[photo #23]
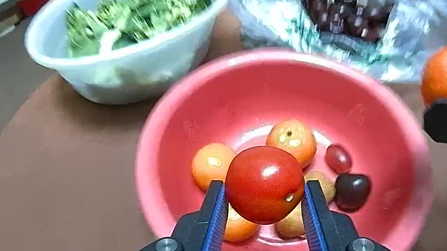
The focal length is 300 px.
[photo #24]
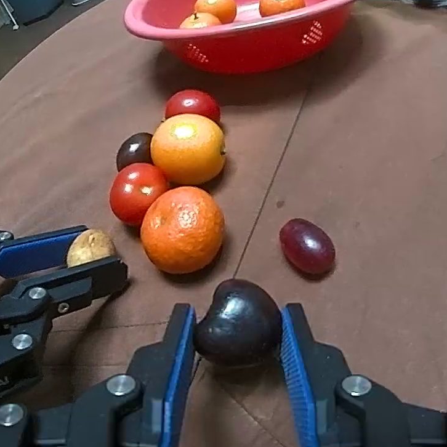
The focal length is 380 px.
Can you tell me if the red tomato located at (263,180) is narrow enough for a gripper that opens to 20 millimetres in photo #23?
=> No.
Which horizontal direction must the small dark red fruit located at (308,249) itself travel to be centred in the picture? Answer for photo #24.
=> Left.
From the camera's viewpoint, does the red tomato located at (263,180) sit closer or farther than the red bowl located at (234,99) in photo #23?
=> Closer.
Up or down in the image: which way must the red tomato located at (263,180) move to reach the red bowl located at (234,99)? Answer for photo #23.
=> Up.
